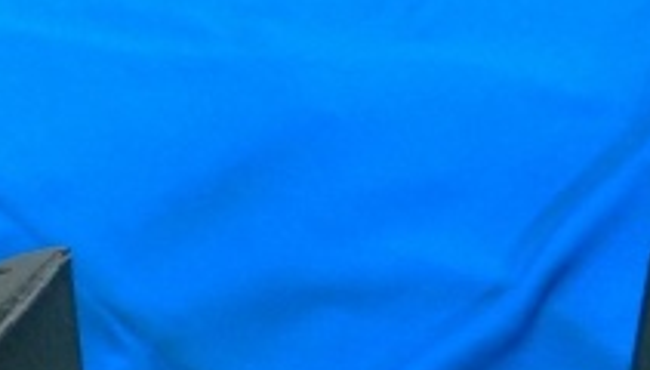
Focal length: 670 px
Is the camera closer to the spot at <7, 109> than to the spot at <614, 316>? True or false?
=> false
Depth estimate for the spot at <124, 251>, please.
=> approximately 5.1 in
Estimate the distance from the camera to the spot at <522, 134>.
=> approximately 6.1 in
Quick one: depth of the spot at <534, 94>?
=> approximately 6.4 in
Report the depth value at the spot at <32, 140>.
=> approximately 5.7 in
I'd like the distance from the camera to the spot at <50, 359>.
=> approximately 3.2 in
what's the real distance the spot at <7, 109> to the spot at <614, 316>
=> approximately 5.2 in
